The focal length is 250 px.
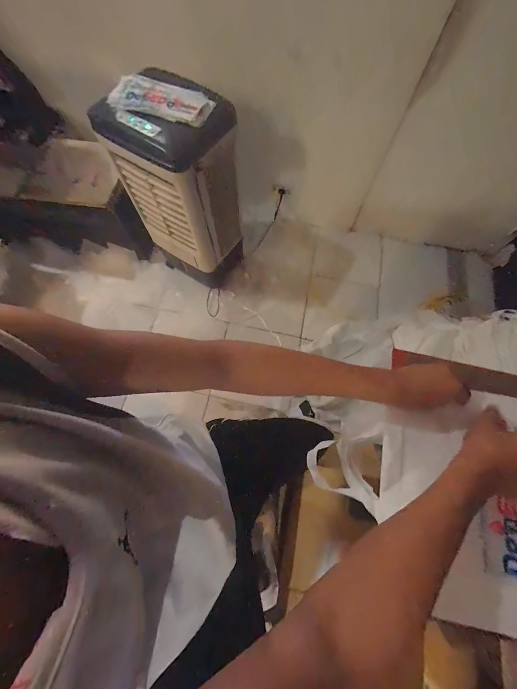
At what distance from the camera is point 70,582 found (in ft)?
0.57

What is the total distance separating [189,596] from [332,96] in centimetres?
166.9

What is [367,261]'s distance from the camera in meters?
1.42

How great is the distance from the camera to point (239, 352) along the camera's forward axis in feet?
1.21

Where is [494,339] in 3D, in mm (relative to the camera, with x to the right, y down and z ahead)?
(1012, -20, 1091)

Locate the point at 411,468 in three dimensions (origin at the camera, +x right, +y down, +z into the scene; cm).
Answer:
(24.6, 20.0, 41.1)

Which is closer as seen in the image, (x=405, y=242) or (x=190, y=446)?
(x=190, y=446)

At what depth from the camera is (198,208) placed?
3.256 ft

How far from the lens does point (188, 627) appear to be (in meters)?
0.37

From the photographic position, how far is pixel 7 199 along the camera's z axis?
1192mm

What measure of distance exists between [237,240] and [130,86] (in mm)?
610

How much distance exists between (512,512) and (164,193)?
1230 mm

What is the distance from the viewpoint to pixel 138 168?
879 mm

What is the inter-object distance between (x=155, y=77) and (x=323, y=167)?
36.75 inches

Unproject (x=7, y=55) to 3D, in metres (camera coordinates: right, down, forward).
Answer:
(-1.048, -1.206, 1.063)

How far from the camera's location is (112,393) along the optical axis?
0.898 ft

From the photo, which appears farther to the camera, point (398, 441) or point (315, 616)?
point (398, 441)

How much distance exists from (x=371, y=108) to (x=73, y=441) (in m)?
1.63

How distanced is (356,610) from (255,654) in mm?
98

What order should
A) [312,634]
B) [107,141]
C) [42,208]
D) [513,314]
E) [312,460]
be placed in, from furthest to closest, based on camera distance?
[42,208] > [513,314] > [107,141] > [312,460] > [312,634]

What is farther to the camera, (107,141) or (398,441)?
(107,141)

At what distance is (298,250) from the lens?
1.43 metres

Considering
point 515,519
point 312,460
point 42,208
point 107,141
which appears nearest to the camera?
point 515,519
